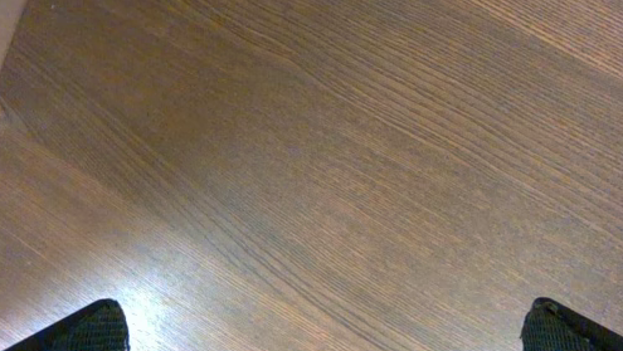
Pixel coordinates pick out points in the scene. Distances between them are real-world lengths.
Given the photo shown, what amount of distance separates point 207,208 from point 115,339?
0.28 m

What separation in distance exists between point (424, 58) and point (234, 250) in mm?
226

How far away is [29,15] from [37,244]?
0.22m

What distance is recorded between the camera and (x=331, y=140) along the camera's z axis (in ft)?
1.10

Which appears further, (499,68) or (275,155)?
(275,155)

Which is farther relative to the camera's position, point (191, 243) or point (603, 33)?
point (191, 243)

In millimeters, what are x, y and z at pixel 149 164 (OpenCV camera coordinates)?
(-147, -10, 378)

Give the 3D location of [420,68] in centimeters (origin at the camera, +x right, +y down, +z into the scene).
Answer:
(8.6, -8.4, 31.5)

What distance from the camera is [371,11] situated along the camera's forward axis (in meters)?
0.32

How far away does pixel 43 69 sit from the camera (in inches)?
15.82

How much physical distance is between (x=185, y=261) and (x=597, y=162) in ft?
1.13

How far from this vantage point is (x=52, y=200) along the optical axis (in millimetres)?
407

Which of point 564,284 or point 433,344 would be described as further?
point 433,344

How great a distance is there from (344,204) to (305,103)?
89 millimetres

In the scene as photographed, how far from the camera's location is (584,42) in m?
0.29

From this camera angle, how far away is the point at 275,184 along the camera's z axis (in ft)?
1.15

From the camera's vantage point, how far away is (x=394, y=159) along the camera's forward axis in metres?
0.32

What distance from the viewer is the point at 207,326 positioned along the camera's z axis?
14.62 inches

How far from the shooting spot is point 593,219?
0.950 ft

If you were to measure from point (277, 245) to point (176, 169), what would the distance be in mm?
115

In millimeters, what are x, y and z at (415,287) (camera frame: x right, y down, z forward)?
(84, 90, 324)
